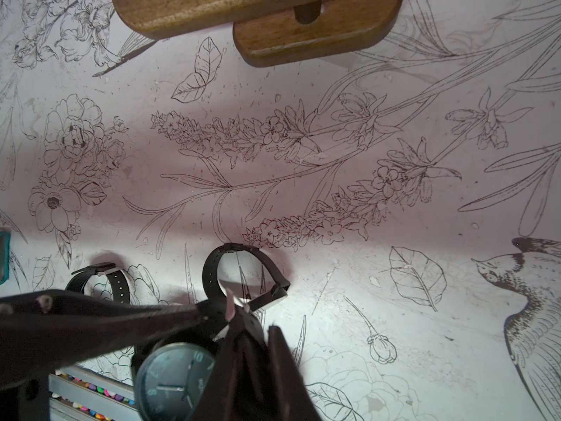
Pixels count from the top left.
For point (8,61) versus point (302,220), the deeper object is point (8,61).
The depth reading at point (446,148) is 186 mm.
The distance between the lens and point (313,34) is 184 mm.
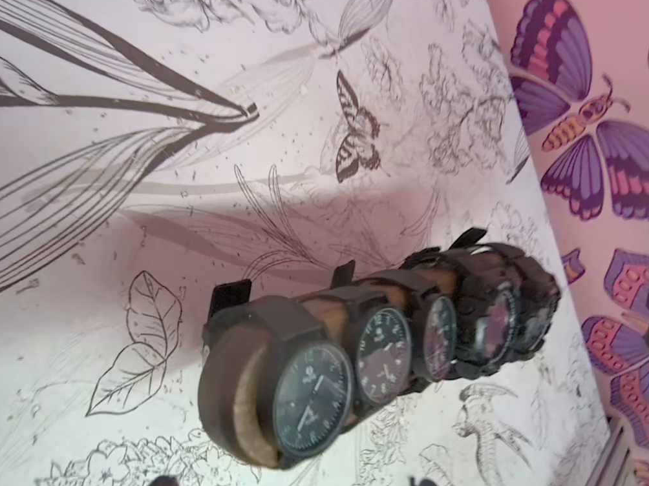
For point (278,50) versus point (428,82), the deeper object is point (428,82).
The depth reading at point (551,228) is 606 mm.
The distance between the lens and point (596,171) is 599 mm.
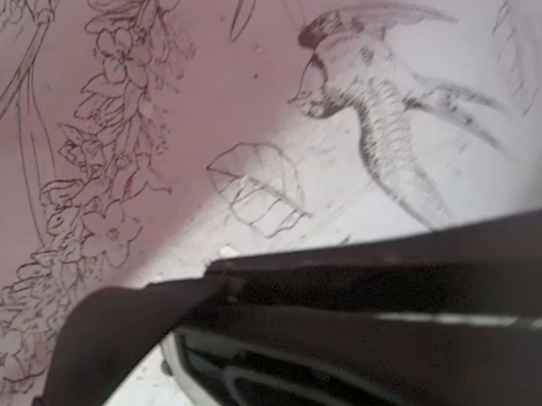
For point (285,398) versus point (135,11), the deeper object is point (135,11).
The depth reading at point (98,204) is 173 mm.
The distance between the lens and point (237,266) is 114 mm.
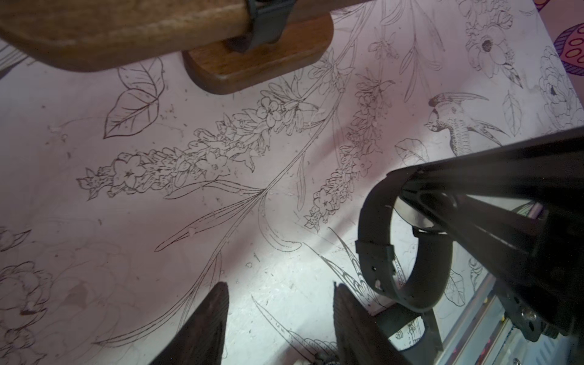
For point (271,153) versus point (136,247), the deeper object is point (271,153).
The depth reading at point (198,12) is 79 mm.
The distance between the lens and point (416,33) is 237 mm.
